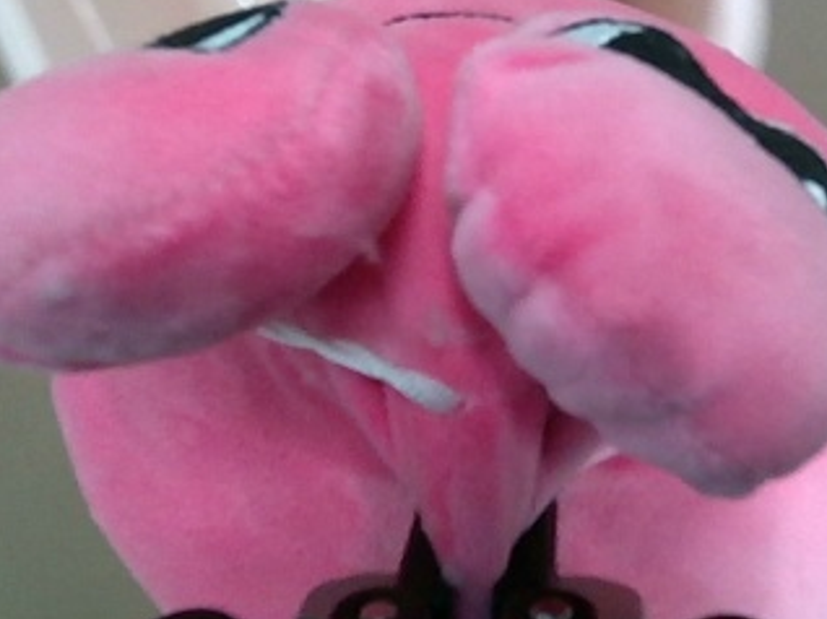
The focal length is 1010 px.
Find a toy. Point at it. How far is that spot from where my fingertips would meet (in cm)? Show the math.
Where the fingertips would meet: pixel (496, 542), depth ~ 16.4 cm
Toy: pixel (456, 256), depth ~ 12.3 cm
Ahead = object depth - fingertip depth = 12.3 - 16.4 = -4.1 cm
Right of the fingertips ~ -0.2 cm
Down from the fingertips ~ -5.0 cm
Total distance = sqrt(ahead**2 + right**2 + down**2) = sqrt((-4.1)**2 + (-0.2)**2 + (-5.0)**2) = 6.5 cm
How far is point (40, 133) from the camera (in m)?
0.116
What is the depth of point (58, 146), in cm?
11.5
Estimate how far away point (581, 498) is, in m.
0.149
